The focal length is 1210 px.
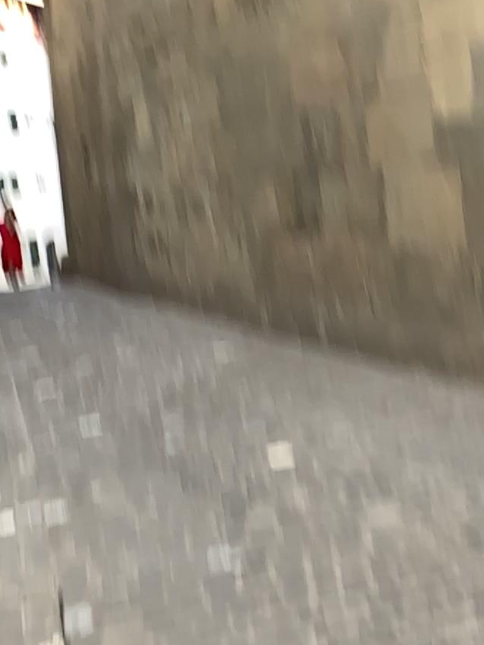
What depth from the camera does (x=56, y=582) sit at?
402 centimetres

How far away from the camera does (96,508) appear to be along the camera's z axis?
482 centimetres

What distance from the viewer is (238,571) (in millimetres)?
3999

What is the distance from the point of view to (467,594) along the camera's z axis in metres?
3.61
